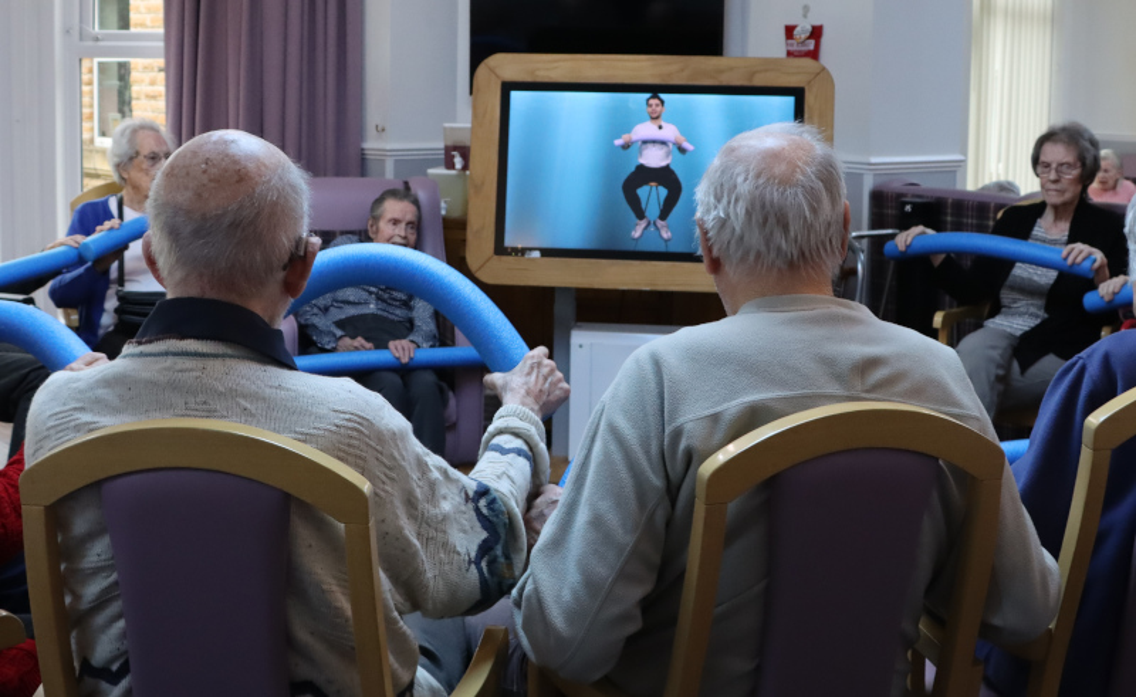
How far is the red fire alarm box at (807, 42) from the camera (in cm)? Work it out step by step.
Endpoints: (784, 36), (822, 36)
Real size ≈ 15.0 cm
Size in pixels = 822 - 784 = 38 px
Focal length ≈ 1150 px
Distance from the camera = focal length * real size / size in pixels = 1150 * 15.0 / 38 = 453.9 cm
